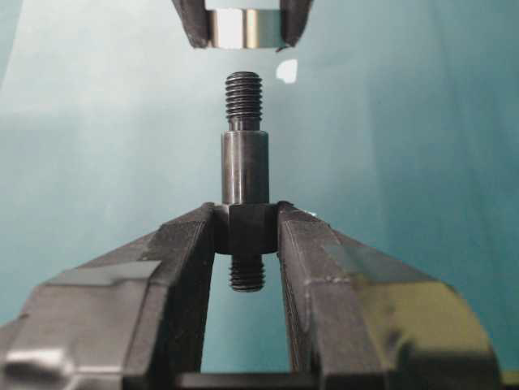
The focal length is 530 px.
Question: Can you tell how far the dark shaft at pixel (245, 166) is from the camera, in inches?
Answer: 6.2

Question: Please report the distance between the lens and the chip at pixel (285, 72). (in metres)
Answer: 0.293

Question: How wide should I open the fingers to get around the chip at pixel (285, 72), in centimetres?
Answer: 1.2

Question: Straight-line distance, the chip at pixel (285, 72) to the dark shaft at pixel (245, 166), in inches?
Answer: 5.9

